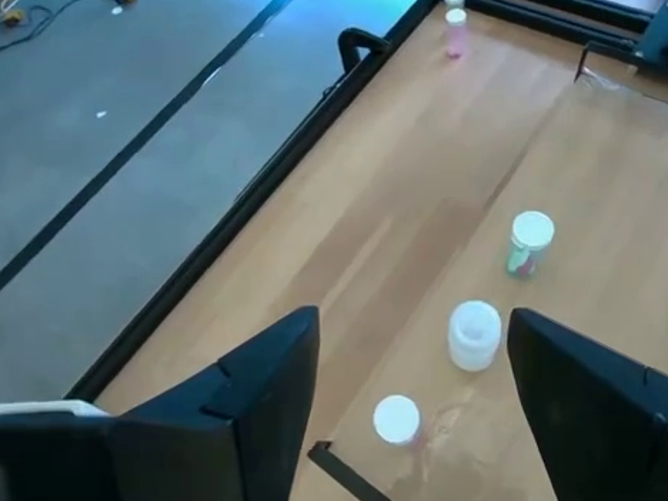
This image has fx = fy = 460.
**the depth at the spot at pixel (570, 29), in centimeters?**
62.6 cm.

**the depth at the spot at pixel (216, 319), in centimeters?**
54.6 cm.

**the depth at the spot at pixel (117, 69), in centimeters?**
220.9 cm.

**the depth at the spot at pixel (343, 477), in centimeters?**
27.9 cm.

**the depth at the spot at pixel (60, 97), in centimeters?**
219.4 cm.

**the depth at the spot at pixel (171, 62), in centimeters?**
215.8 cm.

